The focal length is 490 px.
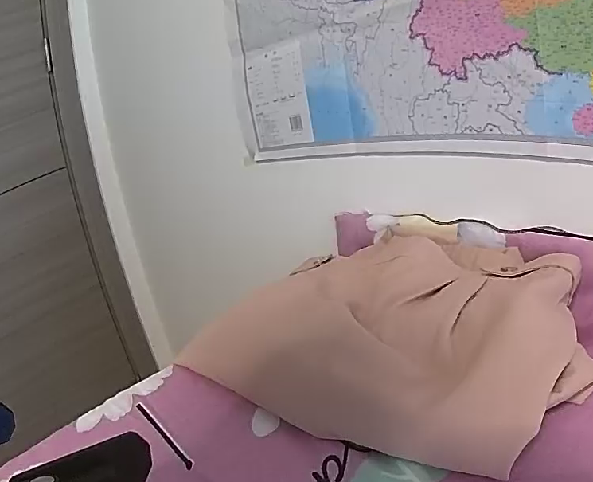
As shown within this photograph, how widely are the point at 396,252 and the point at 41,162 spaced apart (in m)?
0.975

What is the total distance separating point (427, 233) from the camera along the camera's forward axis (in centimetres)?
49.4

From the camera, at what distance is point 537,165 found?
39.4cm

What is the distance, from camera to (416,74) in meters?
0.472

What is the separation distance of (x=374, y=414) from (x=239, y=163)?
1.822ft

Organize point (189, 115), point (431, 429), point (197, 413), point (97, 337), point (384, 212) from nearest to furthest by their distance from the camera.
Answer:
point (431, 429)
point (197, 413)
point (384, 212)
point (189, 115)
point (97, 337)

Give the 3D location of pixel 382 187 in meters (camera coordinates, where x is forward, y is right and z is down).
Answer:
(0.551, 0.094, -0.062)

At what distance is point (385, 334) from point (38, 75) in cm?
112.0

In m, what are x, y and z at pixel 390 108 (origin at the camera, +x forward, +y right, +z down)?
(0.512, 0.094, -0.145)

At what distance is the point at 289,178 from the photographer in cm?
67.6

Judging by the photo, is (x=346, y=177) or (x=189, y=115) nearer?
(x=346, y=177)

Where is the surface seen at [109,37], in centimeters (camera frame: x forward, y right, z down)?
(103.0, -44.6, -49.6)

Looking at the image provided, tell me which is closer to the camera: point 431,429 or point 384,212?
point 431,429

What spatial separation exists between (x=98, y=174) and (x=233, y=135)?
1.807 ft

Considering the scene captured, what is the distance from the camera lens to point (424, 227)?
1.629ft

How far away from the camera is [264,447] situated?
308 millimetres

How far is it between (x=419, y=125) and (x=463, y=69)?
7.9 centimetres

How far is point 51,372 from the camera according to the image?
109.9cm

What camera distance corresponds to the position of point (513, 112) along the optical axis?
15.78 inches

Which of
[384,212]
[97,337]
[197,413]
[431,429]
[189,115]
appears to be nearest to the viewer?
[431,429]

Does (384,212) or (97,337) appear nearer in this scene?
(384,212)

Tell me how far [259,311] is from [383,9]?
334mm

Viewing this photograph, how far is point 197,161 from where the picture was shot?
0.863 meters
